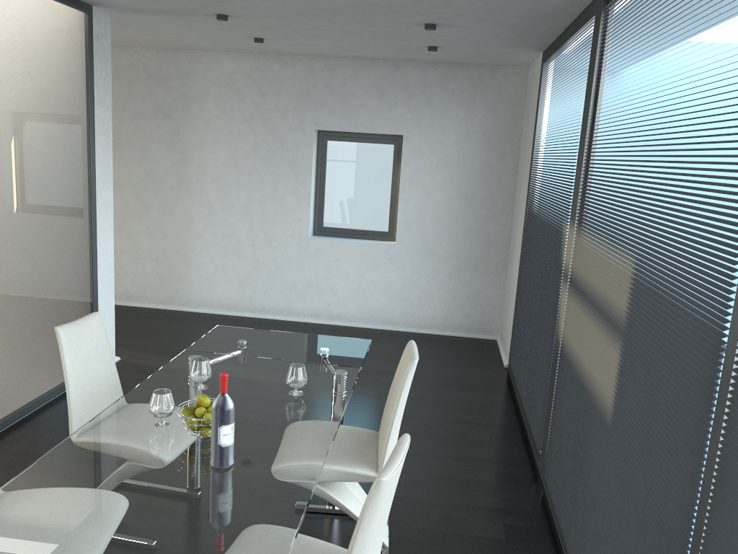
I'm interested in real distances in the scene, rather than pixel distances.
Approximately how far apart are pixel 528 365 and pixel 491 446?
707 mm

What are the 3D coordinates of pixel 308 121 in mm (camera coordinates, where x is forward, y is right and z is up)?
(6418, -612, 1560)

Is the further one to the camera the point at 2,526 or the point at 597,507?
the point at 597,507

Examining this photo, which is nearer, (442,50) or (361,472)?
(361,472)

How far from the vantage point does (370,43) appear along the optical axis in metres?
5.34

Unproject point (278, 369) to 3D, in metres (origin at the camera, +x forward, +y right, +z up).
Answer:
(3.15, -0.45, -0.46)

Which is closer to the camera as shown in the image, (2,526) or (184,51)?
(2,526)

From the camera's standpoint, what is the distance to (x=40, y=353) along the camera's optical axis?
14.0ft

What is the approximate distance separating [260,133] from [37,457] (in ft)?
12.7

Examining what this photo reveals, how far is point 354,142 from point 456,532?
4.40 m

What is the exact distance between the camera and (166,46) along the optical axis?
6282 millimetres

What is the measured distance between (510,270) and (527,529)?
10.7 ft

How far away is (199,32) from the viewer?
5.32 metres

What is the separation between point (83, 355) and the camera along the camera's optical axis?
9.73 feet

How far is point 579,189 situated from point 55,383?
145 inches

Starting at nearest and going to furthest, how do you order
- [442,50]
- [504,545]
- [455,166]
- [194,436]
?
[194,436] < [504,545] < [442,50] < [455,166]

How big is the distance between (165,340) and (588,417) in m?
4.18

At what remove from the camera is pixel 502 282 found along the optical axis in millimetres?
6496

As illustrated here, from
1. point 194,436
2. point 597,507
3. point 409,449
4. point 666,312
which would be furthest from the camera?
point 409,449

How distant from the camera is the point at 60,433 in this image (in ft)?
12.9

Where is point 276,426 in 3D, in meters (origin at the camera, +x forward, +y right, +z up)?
(2.52, -0.36, -0.59)

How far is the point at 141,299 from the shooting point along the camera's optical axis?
275 inches

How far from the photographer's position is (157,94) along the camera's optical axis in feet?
21.5
